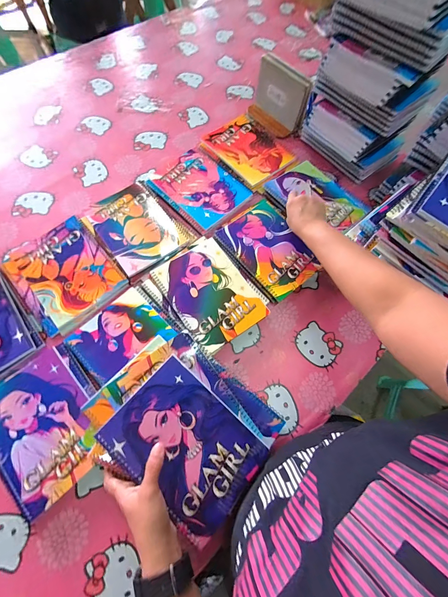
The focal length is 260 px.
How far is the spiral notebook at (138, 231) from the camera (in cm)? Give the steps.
Opposite edges: (110, 196), (164, 261)
Actual size: about 18.1 cm
Size in the image = sqrt((164 - 110)^2 + (261 - 196)^2) = 85 px
Depth = focal length * actual size / size in the image = 260 * 18.1 / 85 = 55.4 cm
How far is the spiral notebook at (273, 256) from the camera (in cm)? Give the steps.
Opposite edges: (239, 214), (298, 288)
Actual size: about 20.2 cm
Size in the image = sqrt((298 - 239)^2 + (288 - 214)^2) = 95 px
Depth = focal length * actual size / size in the image = 260 * 20.2 / 95 = 55.3 cm
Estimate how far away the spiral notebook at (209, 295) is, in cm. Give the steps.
Opposite edges: (181, 253), (240, 336)
Actual size: about 19.5 cm
Size in the image = sqrt((240 - 181)^2 + (336 - 253)^2) = 102 px
Depth = focal length * actual size / size in the image = 260 * 19.5 / 102 = 49.7 cm
